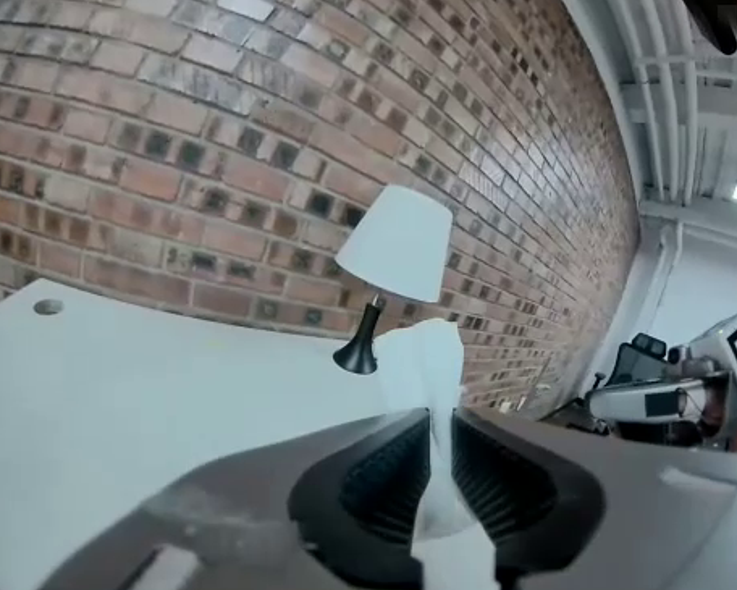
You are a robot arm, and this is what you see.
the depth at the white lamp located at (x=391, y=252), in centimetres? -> 39.2 cm
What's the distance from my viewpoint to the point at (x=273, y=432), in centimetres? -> 29.6 cm
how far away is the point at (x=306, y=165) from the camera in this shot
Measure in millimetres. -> 462 mm
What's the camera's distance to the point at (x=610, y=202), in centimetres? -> 103.7 cm
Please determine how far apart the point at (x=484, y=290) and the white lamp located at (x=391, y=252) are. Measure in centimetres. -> 53.5 cm
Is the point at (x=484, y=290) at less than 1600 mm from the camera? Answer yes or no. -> yes
